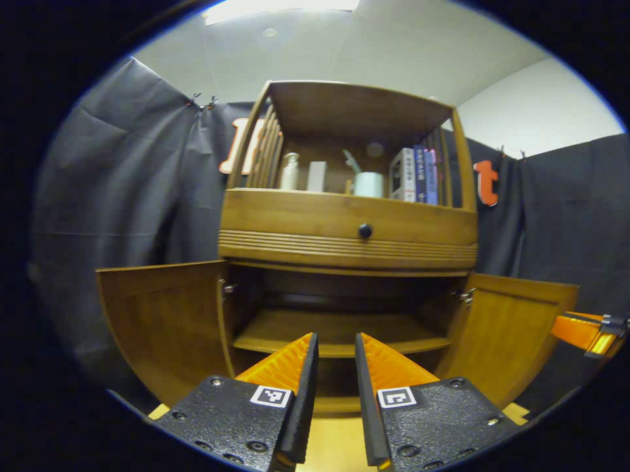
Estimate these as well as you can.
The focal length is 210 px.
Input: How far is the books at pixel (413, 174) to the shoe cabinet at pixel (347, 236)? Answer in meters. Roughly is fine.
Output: 0.19
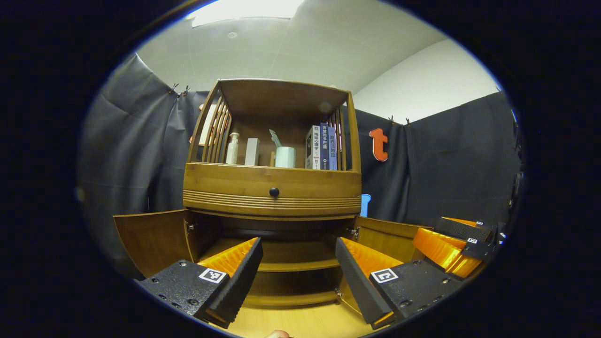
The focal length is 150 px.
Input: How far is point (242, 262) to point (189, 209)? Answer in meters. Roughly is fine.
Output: 0.23
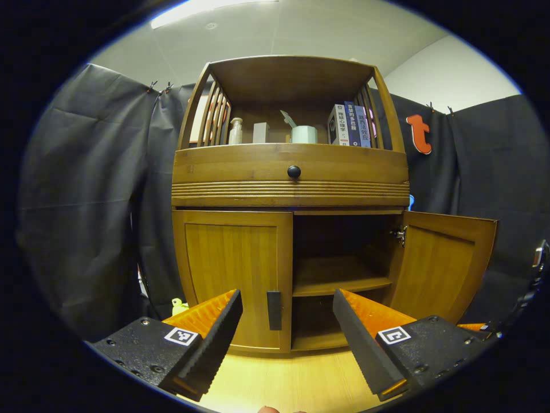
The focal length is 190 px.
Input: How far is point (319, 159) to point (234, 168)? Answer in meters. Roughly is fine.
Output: 0.17
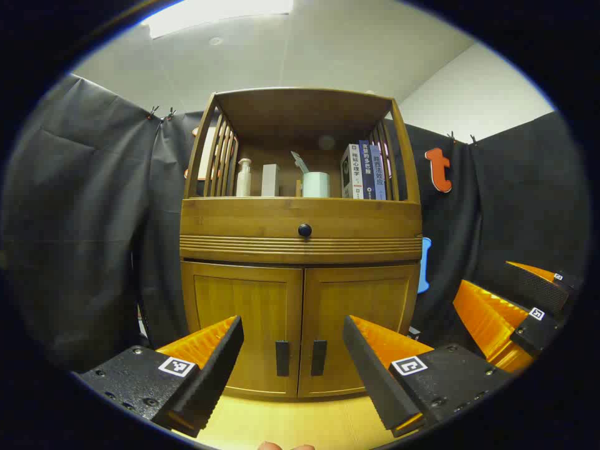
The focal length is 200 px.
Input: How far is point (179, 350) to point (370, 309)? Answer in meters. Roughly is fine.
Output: 0.39
